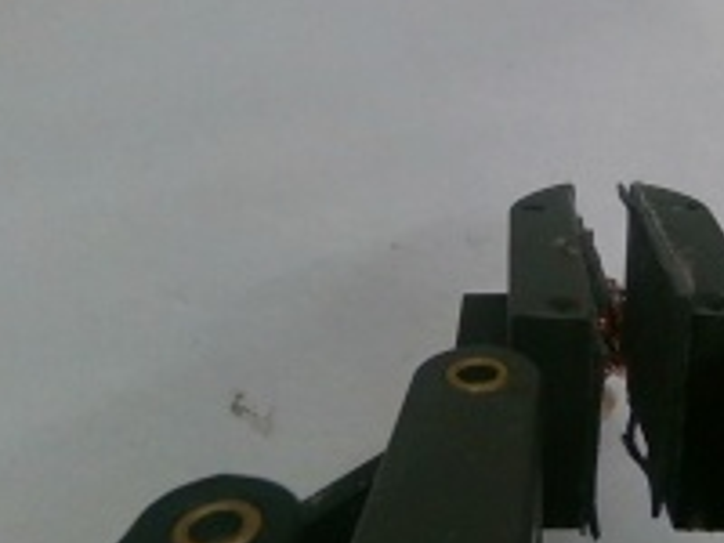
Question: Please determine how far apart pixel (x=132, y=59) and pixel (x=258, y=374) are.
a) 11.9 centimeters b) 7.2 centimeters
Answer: b)

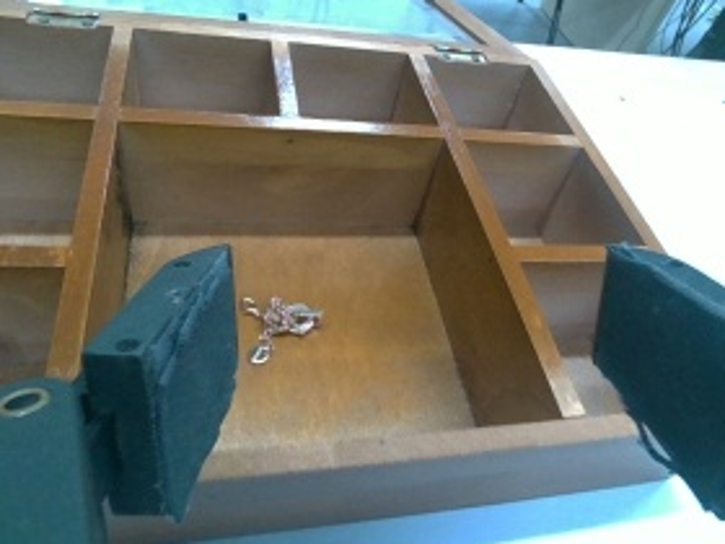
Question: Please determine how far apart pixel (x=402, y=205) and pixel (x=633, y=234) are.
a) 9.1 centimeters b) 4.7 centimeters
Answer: a)

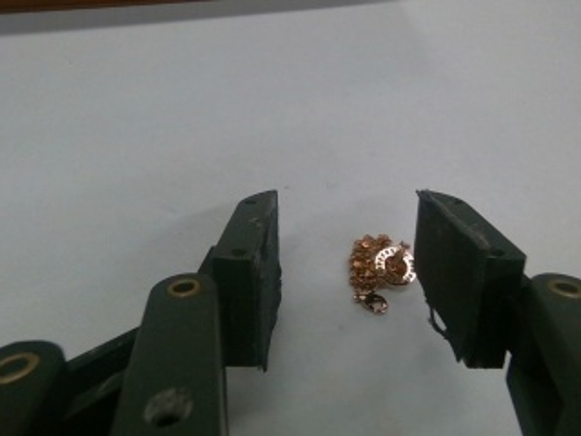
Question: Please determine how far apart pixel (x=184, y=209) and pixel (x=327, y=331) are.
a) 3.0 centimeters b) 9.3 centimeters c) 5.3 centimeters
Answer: c)

